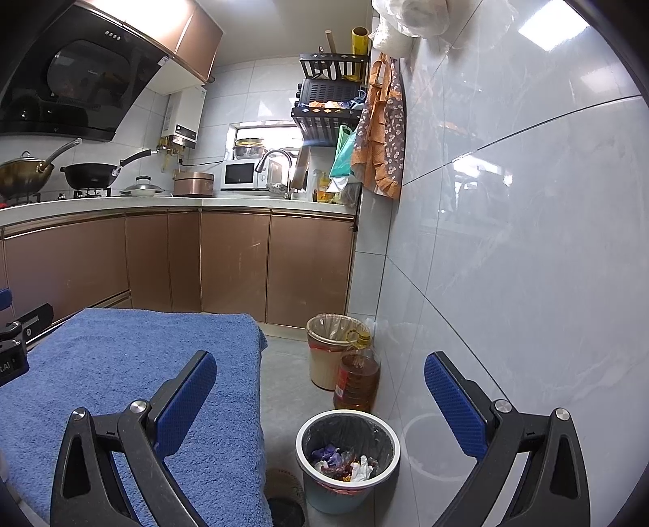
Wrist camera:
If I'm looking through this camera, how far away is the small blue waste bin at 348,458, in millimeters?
541 mm
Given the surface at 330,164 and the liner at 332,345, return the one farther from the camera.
the surface at 330,164
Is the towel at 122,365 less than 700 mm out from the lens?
yep
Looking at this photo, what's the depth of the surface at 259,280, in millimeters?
1377 mm
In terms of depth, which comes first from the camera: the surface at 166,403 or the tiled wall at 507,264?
the surface at 166,403
